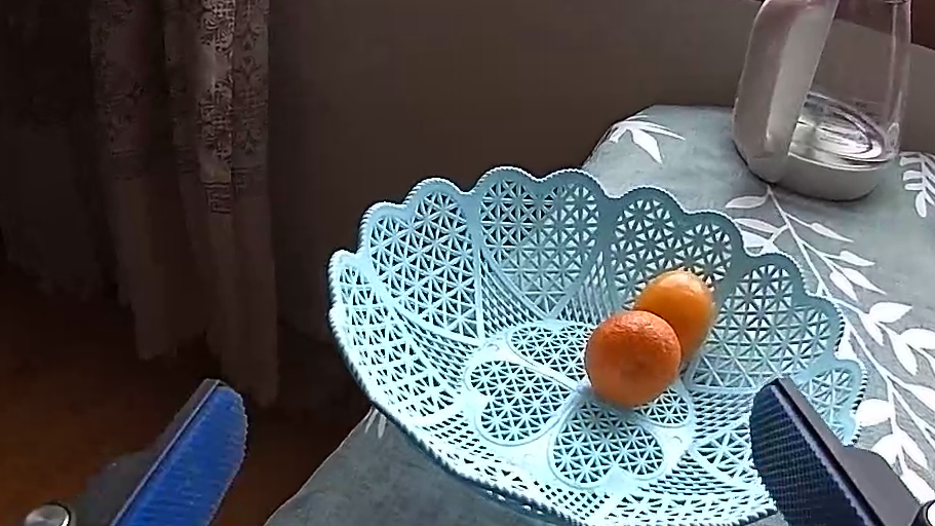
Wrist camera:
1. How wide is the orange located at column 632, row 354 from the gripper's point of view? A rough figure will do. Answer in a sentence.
To grasp the orange located at column 632, row 354, the gripper must open about 4 cm.
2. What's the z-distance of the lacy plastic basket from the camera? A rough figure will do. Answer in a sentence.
The lacy plastic basket appears at a camera distance of 30 cm.
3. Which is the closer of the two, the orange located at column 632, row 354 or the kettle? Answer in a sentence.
Between the orange located at column 632, row 354 and the kettle, the one closer to the camera is the orange.
